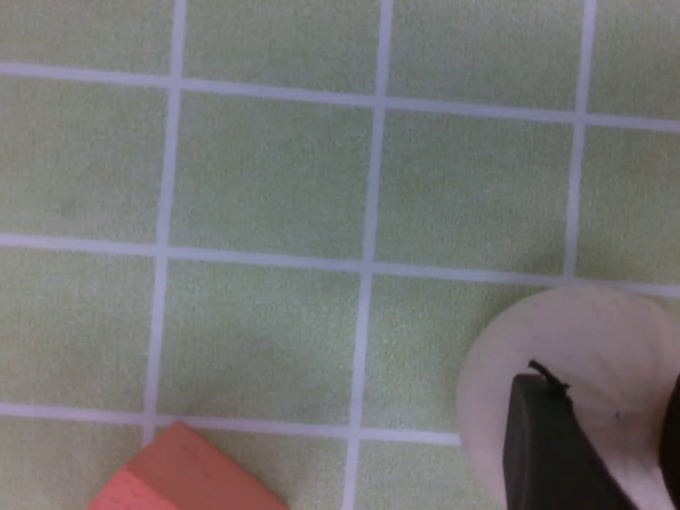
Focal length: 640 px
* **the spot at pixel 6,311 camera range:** 5.9 inches
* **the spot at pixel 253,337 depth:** 5.8 inches
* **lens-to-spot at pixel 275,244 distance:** 5.9 inches
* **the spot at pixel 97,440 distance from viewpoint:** 5.9 inches
